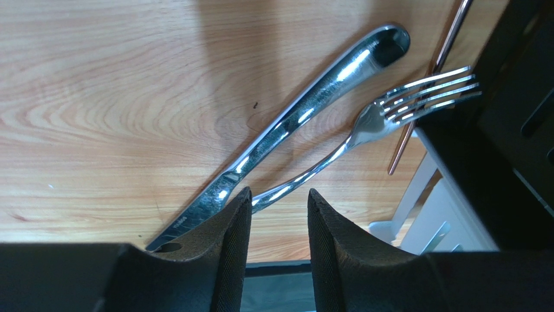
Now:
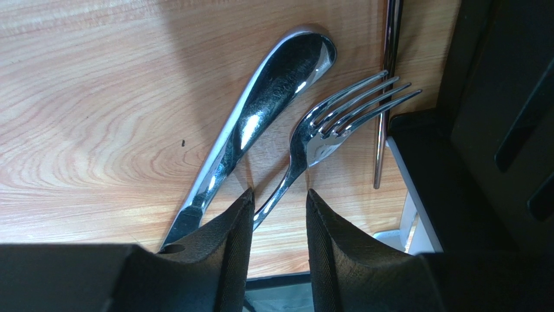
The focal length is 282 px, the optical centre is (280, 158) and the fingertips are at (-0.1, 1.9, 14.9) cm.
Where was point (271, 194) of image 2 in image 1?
[308, 168]
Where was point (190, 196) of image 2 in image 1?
[234, 162]
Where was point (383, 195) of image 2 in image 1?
[391, 183]
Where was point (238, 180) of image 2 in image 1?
[285, 150]
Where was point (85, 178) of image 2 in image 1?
[147, 126]
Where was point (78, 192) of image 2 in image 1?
[131, 141]
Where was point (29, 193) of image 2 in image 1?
[82, 135]
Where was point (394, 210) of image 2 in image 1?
[393, 200]
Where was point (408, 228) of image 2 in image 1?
[402, 220]
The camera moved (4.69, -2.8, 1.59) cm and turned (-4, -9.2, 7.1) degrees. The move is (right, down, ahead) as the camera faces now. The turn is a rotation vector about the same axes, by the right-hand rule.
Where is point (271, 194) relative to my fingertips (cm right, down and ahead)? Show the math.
Same point in image 1: (308, 168)
Lens distortion: small
With the camera's turn undone = (308, 168) rotated by (4, 9.2, -7.1) degrees = (355, 142)
Shift in x = 355 - 271 = 84 px
Pixels from centre = 355 - 280 = 75 px
Depth = (focal length × move right - pixels from centre × move ahead) / shift = (282 × 4.69 - 75 × 1.59) / 84 = (1322.58 - 119.25) / 84 = 1203.33 / 84 = 14.3 cm
Right of the camera = (x - centre x) × depth / focal length = (271 - 280) × 14.3 / 282 = -0.5 cm
Down from the camera = (y - centre y) × depth / focal length = (194 - 158) × 14.3 / 282 = 1.8 cm
Offset = (right, down, depth) - fingertips = (-0.5, 1.8, 14.3) - (-0.1, 1.9, 14.9) = (-0.4, -0.1, -0.6) cm
Between the fingers? yes
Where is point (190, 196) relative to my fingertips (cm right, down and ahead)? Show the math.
Same point in image 1: (234, 162)
Lens distortion: small
With the camera's turn undone = (234, 162) rotated by (4, 9.2, -7.1) degrees = (279, 145)
Shift in x = 279 - 190 = 89 px
Pixels from centre = 279 - 280 = -1 px
Depth = (focal length × move right - pixels from centre × move ahead) / shift = (282 × 4.69 - (-1) × 1.59) / 89 = (1322.58 - (-1.59)) / 89 = 1324.17 / 89 = 14.9 cm
Right of the camera = (x - centre x) × depth / focal length = (190 - 280) × 14.9 / 282 = -4.8 cm
Down from the camera = (y - centre y) × depth / focal length = (196 - 158) × 14.9 / 282 = 2.0 cm
Offset = (right, down, depth) - fingertips = (-4.8, 2.0, 14.9) - (-0.1, 1.9, 14.9) = (-4.7, 0.1, 0.0) cm
Between the fingers? maybe
